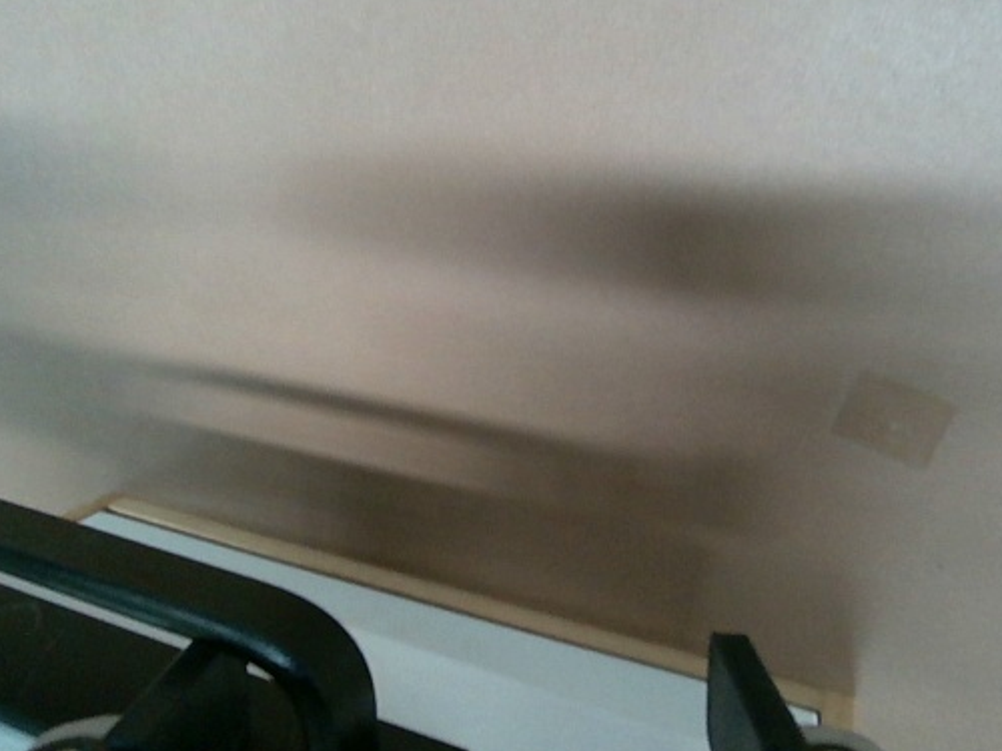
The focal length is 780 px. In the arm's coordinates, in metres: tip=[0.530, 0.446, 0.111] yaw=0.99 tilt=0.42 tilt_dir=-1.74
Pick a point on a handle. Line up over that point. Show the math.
Handle: pixel (271, 635)
Where the gripper would land: (628, 451)
Gap right in the image ≈ -0.026 m
Gap up in the image ≈ 0.018 m (measured parallel to the ground, though from here the point appears below the landing spot)
Image right, in the arm's axes = (cos(yaw), sin(yaw)) = (cos(0.99), sin(0.99)) = (0.549, 0.836)
Image up, in the arm's axes = (-sin(yaw), cos(yaw)) = (-0.836, 0.549)
Move = gap right * image right + gap up * image up = -0.026 * (0.549, 0.836) + 0.018 * (-0.836, 0.549) = (-0.029, -0.012) m
Target = tip + move = (0.530, 0.446) + (-0.029, -0.012) = (0.501, 0.434) m
Distance to move = sqrt((-0.029)^2 + (-0.012)^2) = 0.031 m
Lined up already (within 0.02 m)? 0.031 >= 0.02, so no
